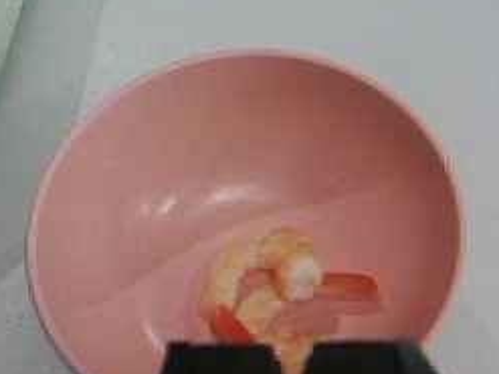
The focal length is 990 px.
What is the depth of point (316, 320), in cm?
32.8
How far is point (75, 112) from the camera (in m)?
0.395
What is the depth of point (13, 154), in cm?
38.5
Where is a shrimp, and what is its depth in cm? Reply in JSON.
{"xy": [277, 286], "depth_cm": 33.2}
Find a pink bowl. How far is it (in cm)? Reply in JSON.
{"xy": [140, 213], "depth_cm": 33.9}
